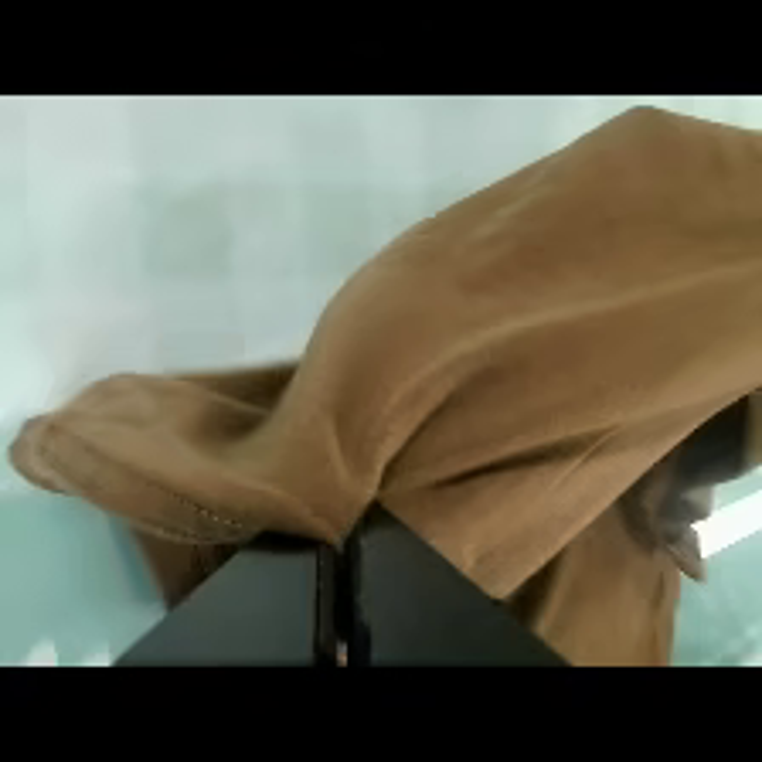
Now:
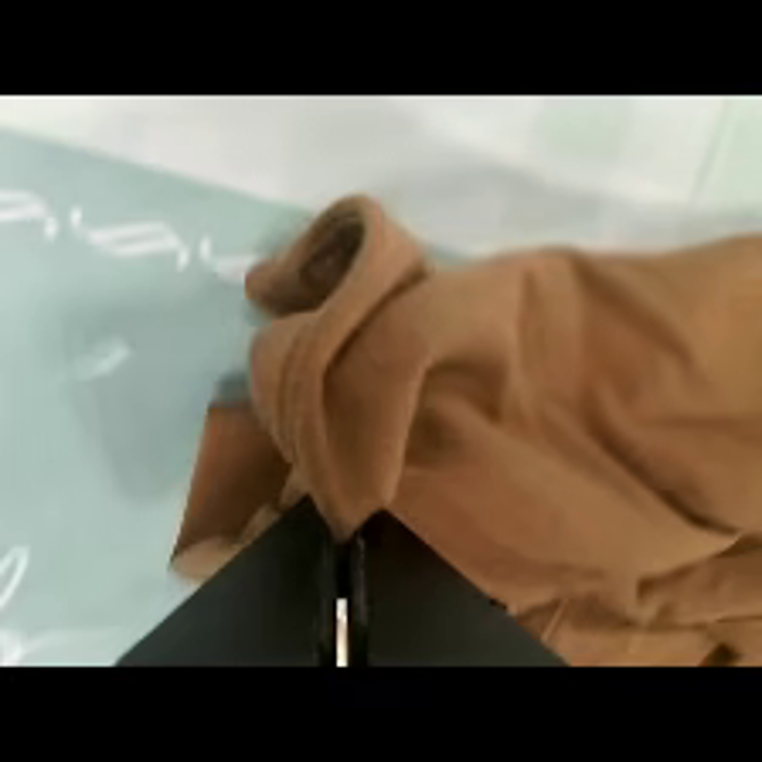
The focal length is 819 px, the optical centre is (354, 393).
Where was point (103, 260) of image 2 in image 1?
out of view
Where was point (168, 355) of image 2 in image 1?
out of view
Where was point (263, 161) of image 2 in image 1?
out of view
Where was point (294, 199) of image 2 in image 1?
out of view
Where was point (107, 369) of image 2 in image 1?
out of view
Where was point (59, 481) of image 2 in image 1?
out of view
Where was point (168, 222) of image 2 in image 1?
out of view
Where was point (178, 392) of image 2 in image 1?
out of view
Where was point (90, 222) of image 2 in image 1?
out of view
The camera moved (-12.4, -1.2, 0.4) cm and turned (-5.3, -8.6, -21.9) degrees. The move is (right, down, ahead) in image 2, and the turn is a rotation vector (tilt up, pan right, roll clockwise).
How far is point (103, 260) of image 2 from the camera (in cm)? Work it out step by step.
Match in image 1: out of view, so can't triangulate
Depth ~ 22.2 cm
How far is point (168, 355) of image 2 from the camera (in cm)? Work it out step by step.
Match in image 1: out of view, so can't triangulate
Depth ~ 23.7 cm
